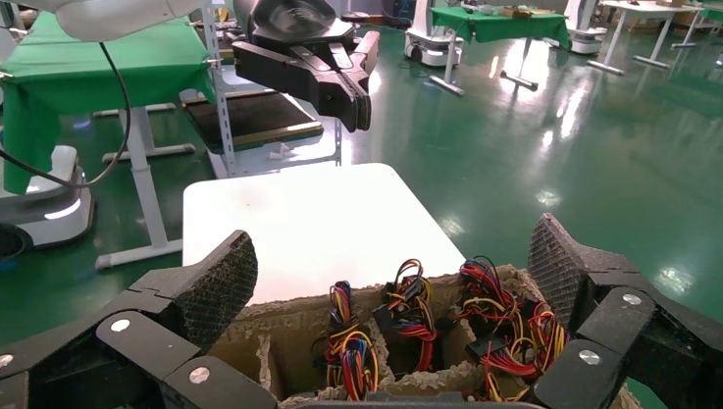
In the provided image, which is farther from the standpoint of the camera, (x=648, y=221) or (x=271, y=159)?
(x=648, y=221)

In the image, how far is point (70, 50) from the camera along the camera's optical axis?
54.94 inches

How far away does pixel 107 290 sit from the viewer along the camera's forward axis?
1623 millimetres

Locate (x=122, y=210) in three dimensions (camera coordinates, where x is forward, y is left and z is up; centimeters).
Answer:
(205.3, 115.3, -2.8)

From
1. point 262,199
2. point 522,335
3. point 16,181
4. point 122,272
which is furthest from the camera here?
point 122,272

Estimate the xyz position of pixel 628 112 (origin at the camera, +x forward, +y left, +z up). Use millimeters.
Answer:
(3321, -2093, 724)

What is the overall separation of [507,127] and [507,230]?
1.21 meters

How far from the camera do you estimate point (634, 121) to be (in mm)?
3178

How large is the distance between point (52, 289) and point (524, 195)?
2197 millimetres

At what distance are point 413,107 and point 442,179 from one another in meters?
1.07

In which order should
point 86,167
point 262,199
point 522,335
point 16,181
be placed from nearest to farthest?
point 522,335, point 262,199, point 16,181, point 86,167

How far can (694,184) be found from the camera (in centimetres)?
246.0

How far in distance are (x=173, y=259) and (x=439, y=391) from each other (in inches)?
63.57

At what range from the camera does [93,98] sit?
129.6cm

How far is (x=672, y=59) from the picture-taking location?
15.148 ft

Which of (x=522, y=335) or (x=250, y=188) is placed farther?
(x=250, y=188)

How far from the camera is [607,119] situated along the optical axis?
3.21 meters

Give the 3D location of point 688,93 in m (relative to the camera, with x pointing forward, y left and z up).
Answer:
(3.728, -2.885, 0.980)

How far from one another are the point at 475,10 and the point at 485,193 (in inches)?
73.93

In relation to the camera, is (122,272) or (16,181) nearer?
(16,181)

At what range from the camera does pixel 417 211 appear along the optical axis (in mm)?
1037

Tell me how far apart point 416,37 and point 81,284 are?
3.41m

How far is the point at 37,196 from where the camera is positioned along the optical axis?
5.453 ft
